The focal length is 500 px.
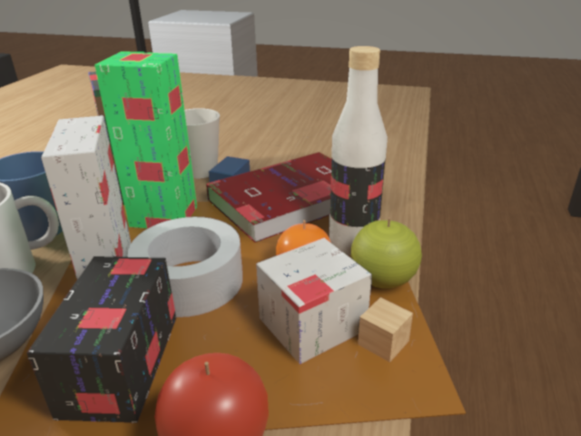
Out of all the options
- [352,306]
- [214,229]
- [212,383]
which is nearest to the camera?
[212,383]

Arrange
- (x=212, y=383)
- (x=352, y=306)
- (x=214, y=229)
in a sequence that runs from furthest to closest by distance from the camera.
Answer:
(x=214, y=229), (x=352, y=306), (x=212, y=383)

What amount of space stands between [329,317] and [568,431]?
1079 millimetres

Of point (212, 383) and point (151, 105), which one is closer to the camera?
point (212, 383)

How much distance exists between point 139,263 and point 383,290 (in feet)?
0.830

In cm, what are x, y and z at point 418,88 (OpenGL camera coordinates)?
(30.4, 30.6, -117.6)

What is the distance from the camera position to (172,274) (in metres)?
0.487

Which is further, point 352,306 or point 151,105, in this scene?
point 151,105

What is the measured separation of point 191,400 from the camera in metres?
0.332

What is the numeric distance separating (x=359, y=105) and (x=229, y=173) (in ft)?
0.924

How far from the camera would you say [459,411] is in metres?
0.402

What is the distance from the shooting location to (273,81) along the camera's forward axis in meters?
1.242

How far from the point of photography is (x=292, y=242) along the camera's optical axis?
52.7 cm

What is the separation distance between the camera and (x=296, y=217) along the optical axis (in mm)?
642

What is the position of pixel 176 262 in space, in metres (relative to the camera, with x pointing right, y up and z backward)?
(-0.132, -0.052, -0.581)

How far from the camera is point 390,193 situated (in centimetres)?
72.9

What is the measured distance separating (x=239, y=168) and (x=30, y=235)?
29.2 cm

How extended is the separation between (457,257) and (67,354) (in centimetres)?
165.2

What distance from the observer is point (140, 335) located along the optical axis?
1.320ft

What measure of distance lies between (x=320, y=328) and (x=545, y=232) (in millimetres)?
1807

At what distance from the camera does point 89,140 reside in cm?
45.5

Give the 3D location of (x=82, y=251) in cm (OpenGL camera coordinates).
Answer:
(-19.7, -3.1, -47.7)
